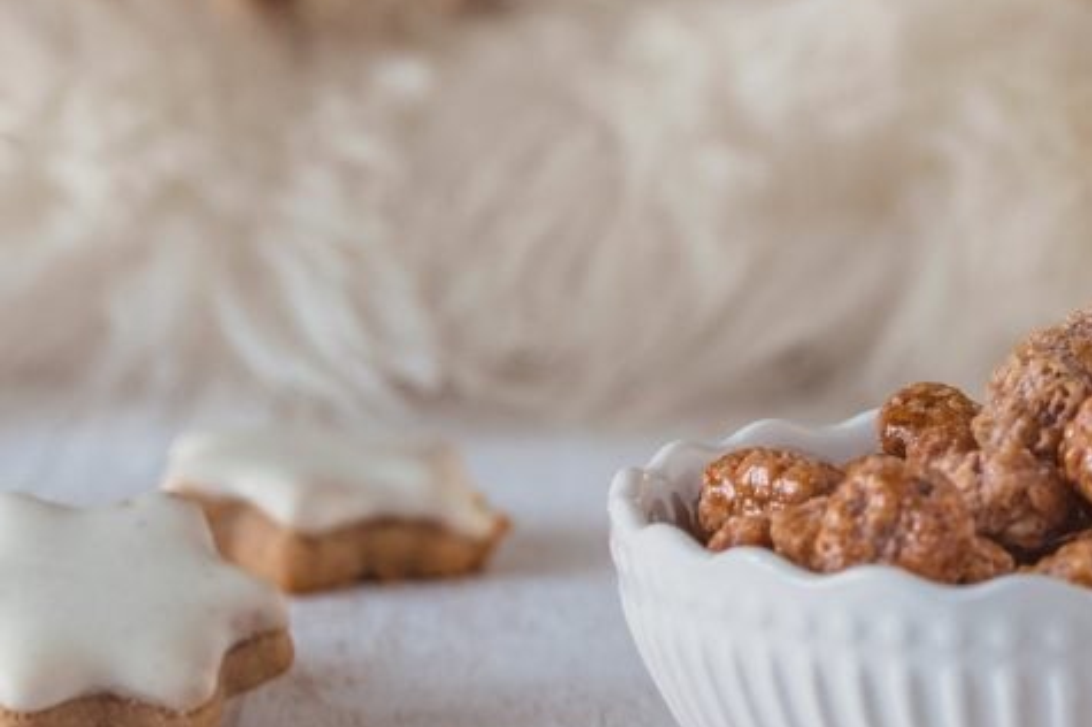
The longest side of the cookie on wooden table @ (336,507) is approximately 4.9 cm.
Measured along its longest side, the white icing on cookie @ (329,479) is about 4.6 cm.
